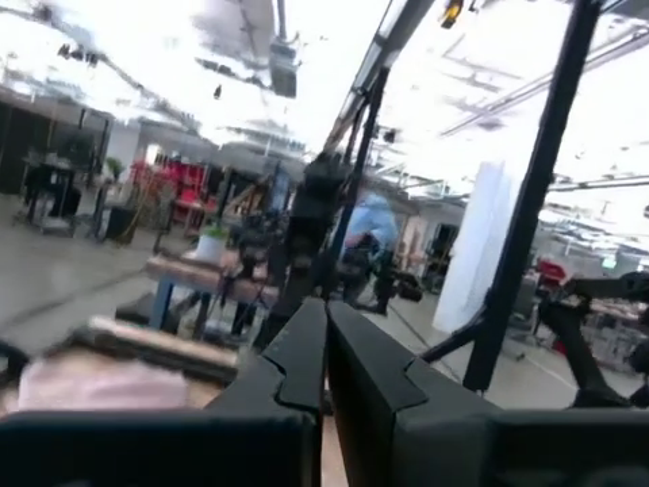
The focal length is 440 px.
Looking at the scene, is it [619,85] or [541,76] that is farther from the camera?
[541,76]

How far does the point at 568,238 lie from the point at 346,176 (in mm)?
5175

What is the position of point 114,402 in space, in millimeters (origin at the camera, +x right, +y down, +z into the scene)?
(-300, 226, 598)

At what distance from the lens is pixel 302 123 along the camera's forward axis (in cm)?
517.8

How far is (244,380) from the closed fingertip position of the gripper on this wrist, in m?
0.05

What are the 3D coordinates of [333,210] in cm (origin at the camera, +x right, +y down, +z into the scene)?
(1.1, -4.7, 63.0)

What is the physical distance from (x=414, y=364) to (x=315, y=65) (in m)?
4.84

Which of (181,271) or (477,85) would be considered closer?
(181,271)

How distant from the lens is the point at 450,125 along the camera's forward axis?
17.449ft

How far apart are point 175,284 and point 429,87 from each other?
3.91 metres

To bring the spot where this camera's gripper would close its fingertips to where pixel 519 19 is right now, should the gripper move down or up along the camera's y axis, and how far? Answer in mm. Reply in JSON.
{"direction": "up", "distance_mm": 1737}

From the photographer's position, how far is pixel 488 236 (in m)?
4.55

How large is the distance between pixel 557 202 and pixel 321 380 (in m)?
5.61

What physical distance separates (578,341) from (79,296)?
12.045 feet

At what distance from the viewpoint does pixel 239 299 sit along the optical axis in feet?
5.79

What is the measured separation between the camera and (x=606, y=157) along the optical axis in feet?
15.77

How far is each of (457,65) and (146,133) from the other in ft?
11.69

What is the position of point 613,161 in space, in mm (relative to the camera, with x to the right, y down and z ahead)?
(3042, -865, 4835)

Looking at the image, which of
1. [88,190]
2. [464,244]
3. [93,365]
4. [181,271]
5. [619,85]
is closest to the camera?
[93,365]

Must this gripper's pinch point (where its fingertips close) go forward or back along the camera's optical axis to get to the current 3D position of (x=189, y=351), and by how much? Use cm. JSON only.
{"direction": "forward", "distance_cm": 75.3}

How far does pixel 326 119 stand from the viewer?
5219mm

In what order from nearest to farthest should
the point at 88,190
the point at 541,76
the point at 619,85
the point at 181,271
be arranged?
1. the point at 181,271
2. the point at 619,85
3. the point at 541,76
4. the point at 88,190

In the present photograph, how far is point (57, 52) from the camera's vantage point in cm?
497.1

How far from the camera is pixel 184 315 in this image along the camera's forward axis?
2.45m

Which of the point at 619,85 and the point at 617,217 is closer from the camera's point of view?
the point at 619,85

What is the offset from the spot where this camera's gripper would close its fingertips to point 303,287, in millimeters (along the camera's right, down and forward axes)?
(-35, 46, 553)

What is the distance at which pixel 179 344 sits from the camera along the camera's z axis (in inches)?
34.66
